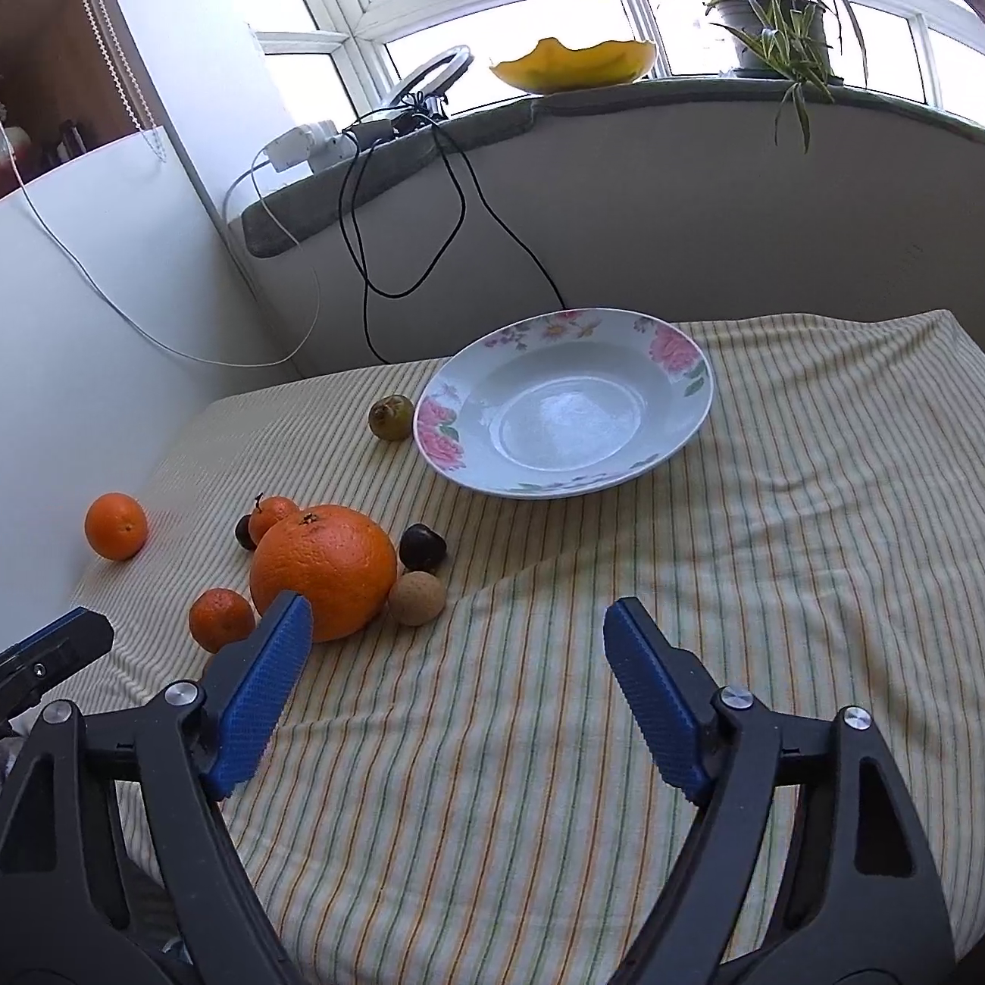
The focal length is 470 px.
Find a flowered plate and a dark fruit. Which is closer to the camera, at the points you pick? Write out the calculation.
Flowered plate: pixel (558, 404), depth: about 29.2 cm
Dark fruit: pixel (423, 548), depth: about 23.4 cm
Compare the depths: 23.4 < 29.2
Closer: dark fruit
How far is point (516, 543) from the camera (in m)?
0.23
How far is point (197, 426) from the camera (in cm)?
50.2
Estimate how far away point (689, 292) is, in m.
0.46
